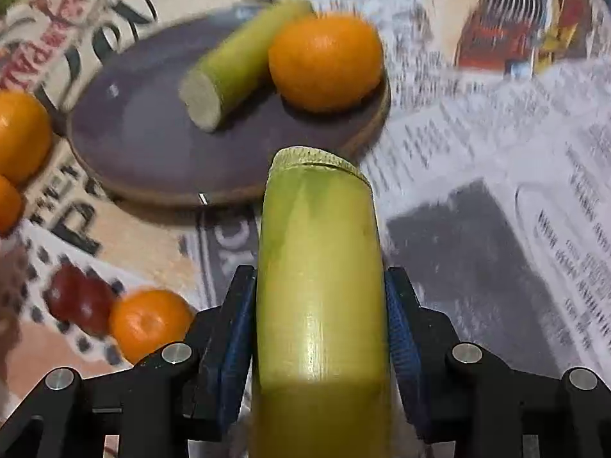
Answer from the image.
Quick check: is the large orange at (323, 60) less than 10 centimetres wide?
A. No
B. Yes
B
For the dark purple plate at (134, 138) to reach the large orange at (323, 60), which vertical direction in the image does it need to move?
A. down
B. up
B
Relative to the large orange at (323, 60), which way is the dark purple plate at (134, 138) in the photo: right or left?
A. left
B. right
A
